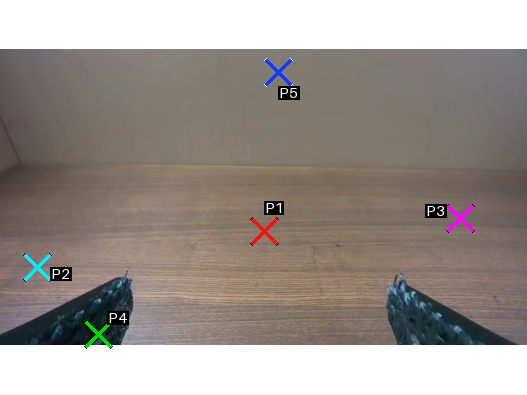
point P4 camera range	79 millimetres
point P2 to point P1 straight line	295 millimetres
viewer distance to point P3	449 millimetres
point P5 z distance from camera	530 millimetres
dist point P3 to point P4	532 millimetres
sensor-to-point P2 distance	334 millimetres
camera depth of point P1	406 millimetres
